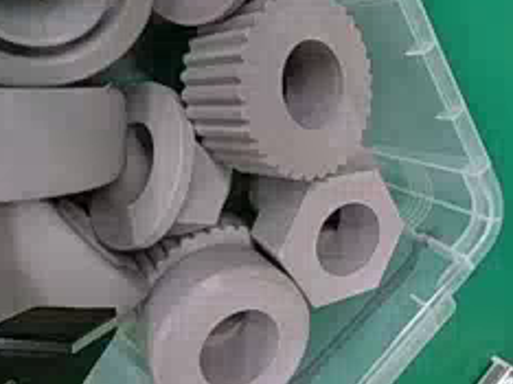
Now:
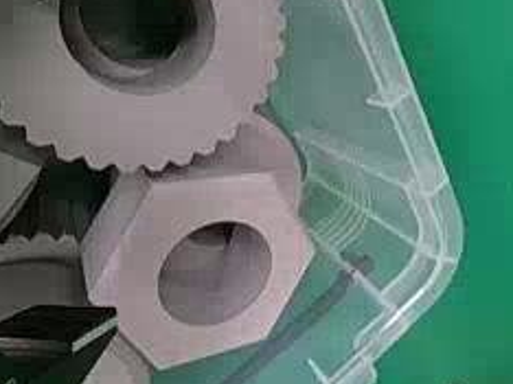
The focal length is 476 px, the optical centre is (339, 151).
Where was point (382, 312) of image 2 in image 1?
[454, 260]
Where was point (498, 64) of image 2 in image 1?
[504, 86]
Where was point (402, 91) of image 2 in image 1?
[459, 108]
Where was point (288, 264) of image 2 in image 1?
[390, 230]
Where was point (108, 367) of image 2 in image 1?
[289, 303]
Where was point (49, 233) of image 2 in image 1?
[232, 226]
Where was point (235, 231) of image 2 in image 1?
[342, 220]
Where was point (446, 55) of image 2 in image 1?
[464, 83]
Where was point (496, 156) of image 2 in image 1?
[510, 158]
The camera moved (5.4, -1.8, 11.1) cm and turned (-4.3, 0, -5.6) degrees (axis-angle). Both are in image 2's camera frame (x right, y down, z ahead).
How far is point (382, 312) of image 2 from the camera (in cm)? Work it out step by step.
In image 1: (454, 260)
Lens distortion: small
With the camera's turn undone = (454, 260) rotated by (4.3, 0, 5.6) degrees = (443, 233)
Parallax in y = 233 - 312 = -79 px
Pixels from centre = 233 - 151 = 82 px
Depth = (focal length * move down - pixels from centre * move ahead) / parallax = (476 * (-1.8) - 82 * 11.1) / (-79) = (-856.8 - 910.2) / (-79) = -1767 / (-79) = 22.4 cm
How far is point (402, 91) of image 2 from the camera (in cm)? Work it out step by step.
In image 1: (459, 108)
Lens distortion: small
With the camera's turn undone = (459, 108) rotated by (4.3, 0, 5.6) degrees = (465, 84)
Parallax in x = 465 - 402 = 63 px
Pixels from centre = 465 - 339 = 126 px
Depth = (focal length * move right - pixels from centre * move ahead) / parallax = (476 * 5.4 - 126 * 11.1) / 63 = (2570.4 - 1398.6) / 63 = 1171.8 / 63 = 18.6 cm
